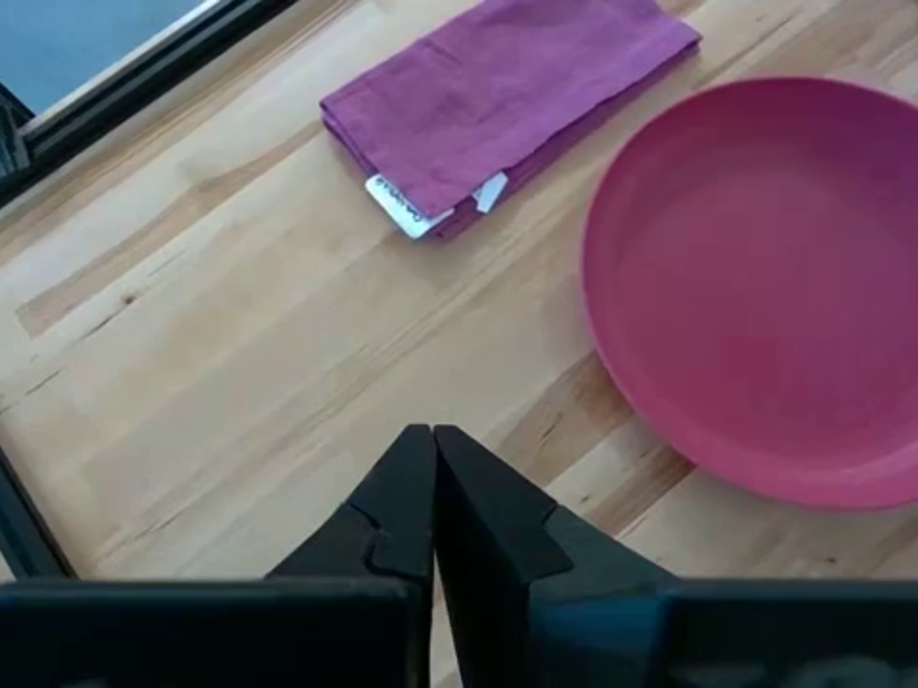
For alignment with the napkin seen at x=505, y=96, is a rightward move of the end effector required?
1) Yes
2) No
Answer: 1
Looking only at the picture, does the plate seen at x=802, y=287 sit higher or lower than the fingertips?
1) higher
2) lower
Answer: 1
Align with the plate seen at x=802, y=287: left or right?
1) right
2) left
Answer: 1
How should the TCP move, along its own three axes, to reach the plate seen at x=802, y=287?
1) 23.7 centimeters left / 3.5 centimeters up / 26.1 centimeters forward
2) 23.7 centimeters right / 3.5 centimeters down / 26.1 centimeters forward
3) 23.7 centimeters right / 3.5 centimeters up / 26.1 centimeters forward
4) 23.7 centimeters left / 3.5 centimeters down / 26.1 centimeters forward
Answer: 2
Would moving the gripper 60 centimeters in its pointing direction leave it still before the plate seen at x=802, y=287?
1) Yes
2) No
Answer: 2
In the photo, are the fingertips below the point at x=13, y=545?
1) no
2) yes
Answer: 1
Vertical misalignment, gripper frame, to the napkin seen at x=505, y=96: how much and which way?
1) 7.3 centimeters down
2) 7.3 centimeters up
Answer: 2
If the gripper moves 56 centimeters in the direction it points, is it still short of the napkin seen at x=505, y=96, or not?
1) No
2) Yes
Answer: 1
